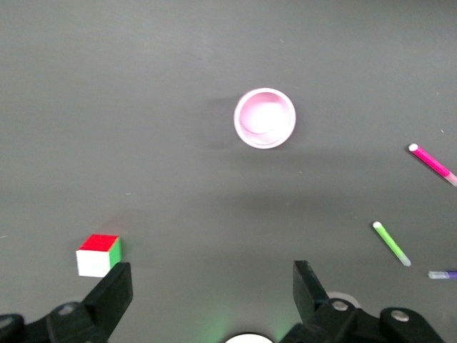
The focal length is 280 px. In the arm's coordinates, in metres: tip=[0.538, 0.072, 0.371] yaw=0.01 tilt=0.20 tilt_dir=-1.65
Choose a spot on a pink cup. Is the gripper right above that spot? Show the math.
Pink cup: pixel (264, 118)
Where the gripper would land: (228, 150)
Gap right in the image: about 0.066 m
Gap up in the image: about 0.059 m
Image right, in the arm's axes = (cos(yaw), sin(yaw)) = (cos(0.01), sin(0.01)) = (1.000, 0.010)
Image up, in the arm's axes = (-sin(yaw), cos(yaw)) = (-0.010, 1.000)
Move = gap right * image right + gap up * image up = 0.066 * (1.000, 0.010) + 0.059 * (-0.010, 1.000) = (0.065, 0.060) m
Target = tip + move = (0.538, 0.072) + (0.065, 0.060) = (0.603, 0.132) m
Distance to move = sqrt(0.065^2 + 0.060^2) = 0.088 m
Lined up (within 0.02 m)? 0.088 >= 0.02, so no
